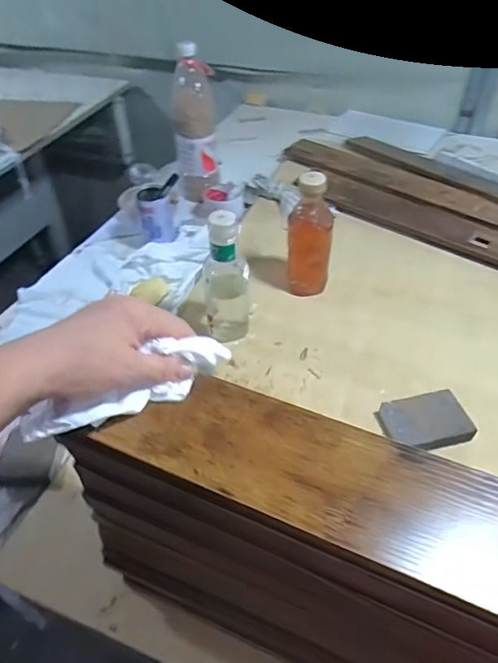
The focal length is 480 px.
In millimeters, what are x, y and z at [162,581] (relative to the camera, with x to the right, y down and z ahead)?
(-83, 241, 460)

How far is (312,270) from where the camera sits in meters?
0.79

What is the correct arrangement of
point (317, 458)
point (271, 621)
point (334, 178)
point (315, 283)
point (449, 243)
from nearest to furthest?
point (317, 458), point (271, 621), point (315, 283), point (449, 243), point (334, 178)

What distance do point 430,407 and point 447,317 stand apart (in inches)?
8.81

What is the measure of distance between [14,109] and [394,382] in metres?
1.30

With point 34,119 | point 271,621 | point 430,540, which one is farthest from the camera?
point 34,119

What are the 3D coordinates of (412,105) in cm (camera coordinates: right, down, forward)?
(46.0, -63.6, 133.9)

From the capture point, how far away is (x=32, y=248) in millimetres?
1917

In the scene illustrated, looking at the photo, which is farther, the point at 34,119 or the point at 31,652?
the point at 34,119

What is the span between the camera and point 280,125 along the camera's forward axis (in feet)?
4.39

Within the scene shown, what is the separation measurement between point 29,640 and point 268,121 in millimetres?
1486

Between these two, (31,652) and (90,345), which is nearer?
(90,345)

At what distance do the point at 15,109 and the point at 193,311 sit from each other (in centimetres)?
99.9

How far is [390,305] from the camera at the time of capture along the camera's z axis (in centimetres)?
80.4

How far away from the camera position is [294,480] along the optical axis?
1.016ft

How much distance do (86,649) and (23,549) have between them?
821mm

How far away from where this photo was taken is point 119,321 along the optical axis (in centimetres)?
32.0

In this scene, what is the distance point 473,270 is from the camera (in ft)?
2.76

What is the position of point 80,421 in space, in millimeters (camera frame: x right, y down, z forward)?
(-116, 62, 328)

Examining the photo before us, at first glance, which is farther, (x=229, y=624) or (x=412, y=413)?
(x=412, y=413)

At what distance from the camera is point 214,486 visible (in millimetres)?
307

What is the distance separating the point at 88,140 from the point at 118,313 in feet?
4.50

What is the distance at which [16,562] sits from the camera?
51.0 cm
